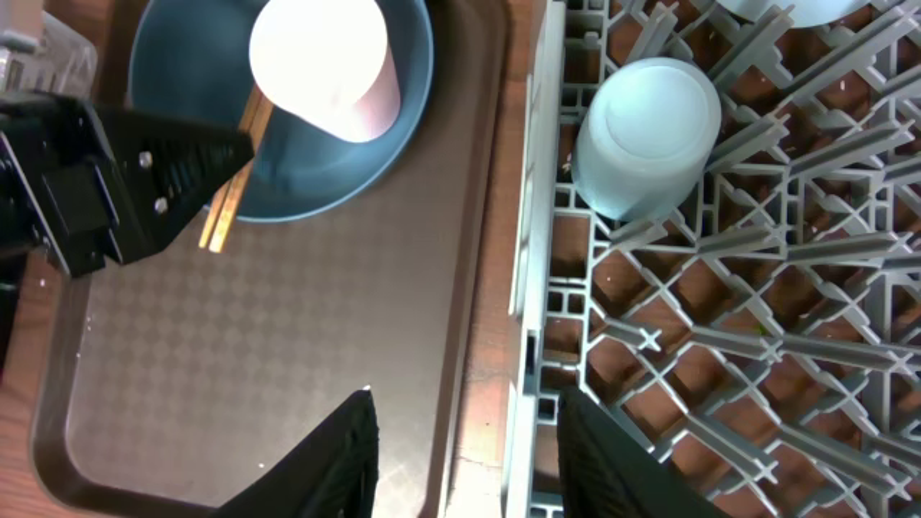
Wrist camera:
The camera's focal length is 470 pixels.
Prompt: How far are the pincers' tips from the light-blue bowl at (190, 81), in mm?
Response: 346 mm

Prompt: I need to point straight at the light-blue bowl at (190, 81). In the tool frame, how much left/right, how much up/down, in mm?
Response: left: 193 mm and up: 48 mm

